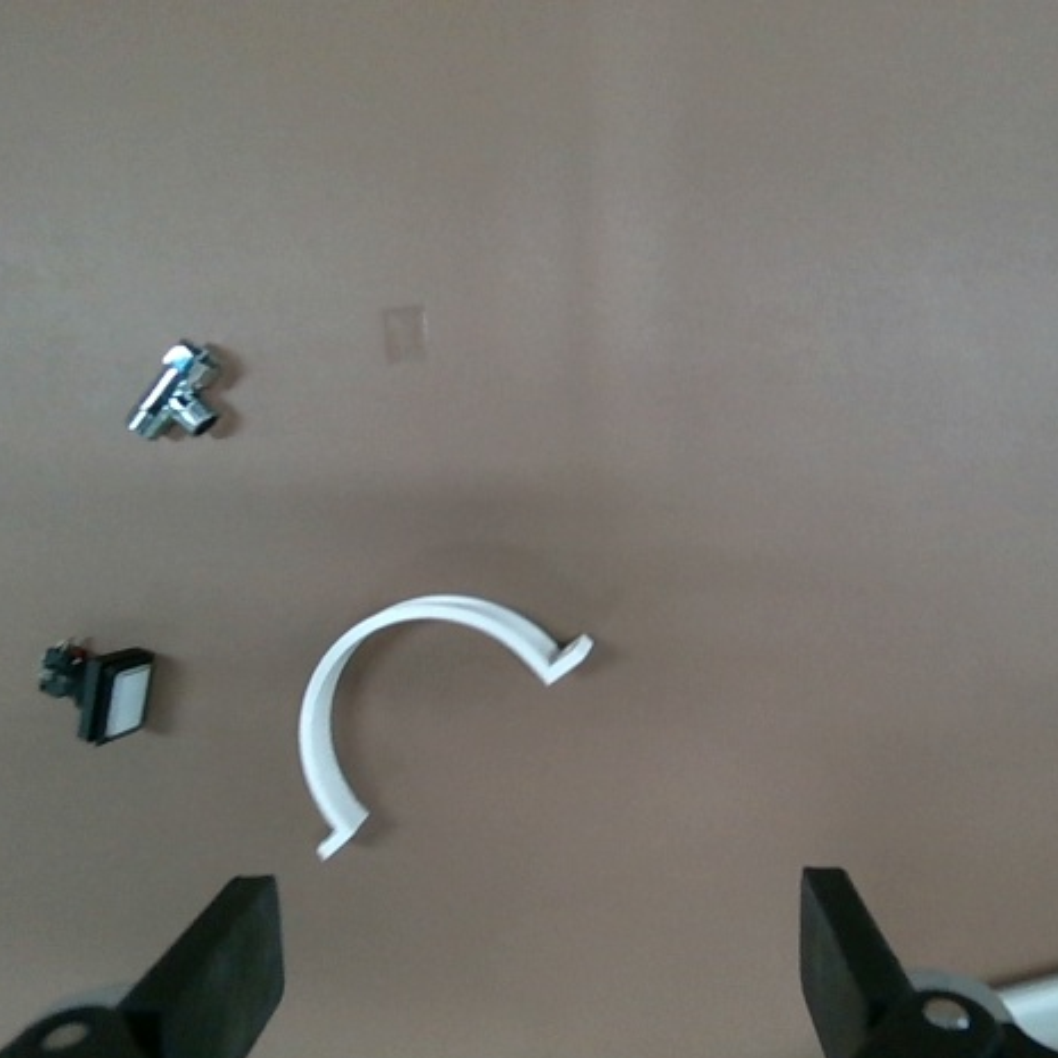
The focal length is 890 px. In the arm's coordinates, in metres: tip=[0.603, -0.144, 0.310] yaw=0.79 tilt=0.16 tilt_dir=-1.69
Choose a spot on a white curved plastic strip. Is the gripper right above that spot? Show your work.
White curved plastic strip: pixel (551, 660)
Spot straight below the gripper: (655, 562)
Gap right in the picture ≈ -0.055 m
Gap up in the picture ≈ -0.050 m
Picture right, in the arm's axes = (cos(yaw), sin(yaw)) = (cos(0.79), sin(0.79)) = (0.704, 0.710)
Picture up, in the arm's axes = (-sin(yaw), cos(yaw)) = (-0.710, 0.704)
Move = gap right × picture right + gap up × picture up = -0.055 × (0.704, 0.710) + (-0.050) × (-0.710, 0.704) = (-0.003, -0.074) m
Target = tip + move = (0.603, -0.144) + (-0.003, -0.074) = (0.600, -0.218) m
Length of the move = √((-0.003)² + (-0.074)²) = 0.074 m
Lined up (within 0.02 m)? 0.074 ≥ 0.02, so no
